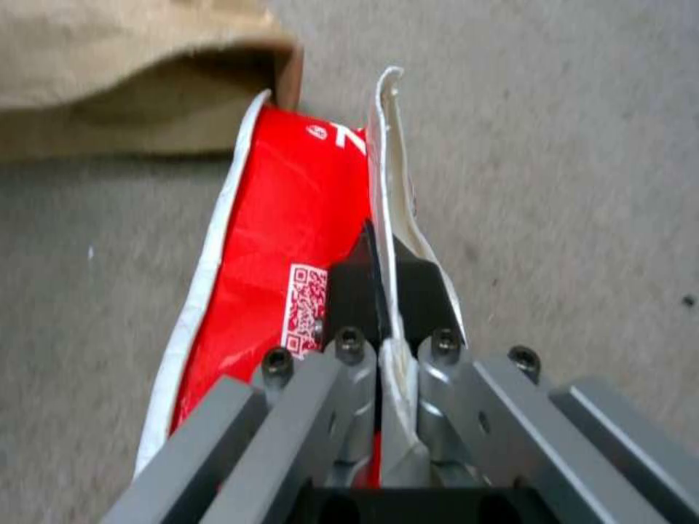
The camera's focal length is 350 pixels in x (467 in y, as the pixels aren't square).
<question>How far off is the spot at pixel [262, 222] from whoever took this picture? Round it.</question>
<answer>5 in.</answer>
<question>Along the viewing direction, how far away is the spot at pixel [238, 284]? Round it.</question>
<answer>5 in.</answer>
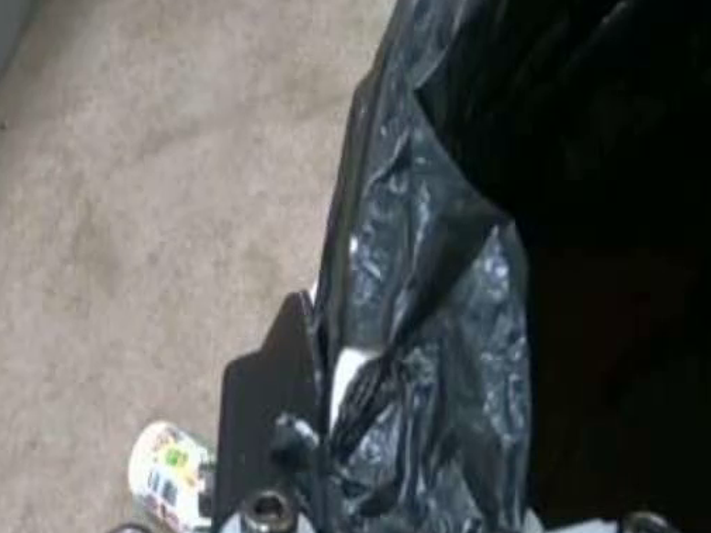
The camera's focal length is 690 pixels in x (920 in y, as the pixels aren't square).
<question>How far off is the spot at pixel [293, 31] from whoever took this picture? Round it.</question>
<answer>34 in.</answer>
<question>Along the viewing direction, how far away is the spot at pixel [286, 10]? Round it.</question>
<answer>35 in.</answer>
